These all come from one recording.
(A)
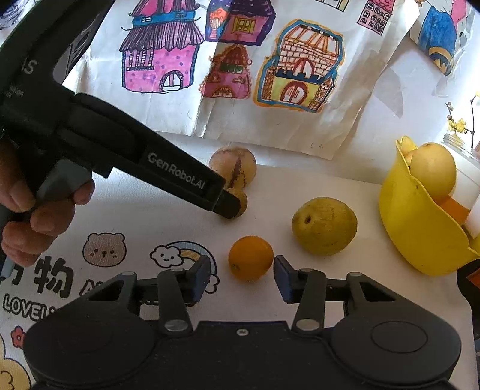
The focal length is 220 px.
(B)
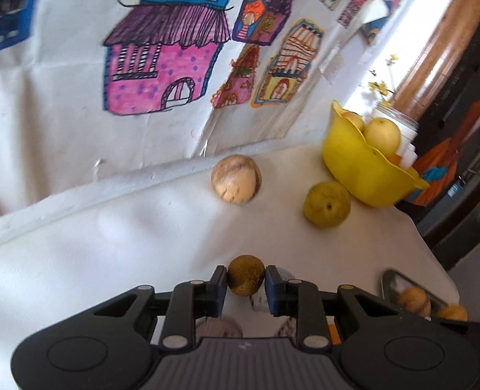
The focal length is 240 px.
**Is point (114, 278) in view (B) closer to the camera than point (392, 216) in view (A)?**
yes

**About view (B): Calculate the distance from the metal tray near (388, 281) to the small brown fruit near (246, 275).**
8.4 in

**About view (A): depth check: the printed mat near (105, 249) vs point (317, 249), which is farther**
point (317, 249)

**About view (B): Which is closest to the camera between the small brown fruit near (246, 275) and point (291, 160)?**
the small brown fruit near (246, 275)

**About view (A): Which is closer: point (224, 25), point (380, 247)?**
point (224, 25)

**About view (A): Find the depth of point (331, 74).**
7.6 in

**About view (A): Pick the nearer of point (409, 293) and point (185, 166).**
point (185, 166)

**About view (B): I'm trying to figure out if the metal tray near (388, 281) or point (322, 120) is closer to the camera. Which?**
the metal tray near (388, 281)

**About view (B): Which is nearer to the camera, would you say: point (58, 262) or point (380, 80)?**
point (58, 262)

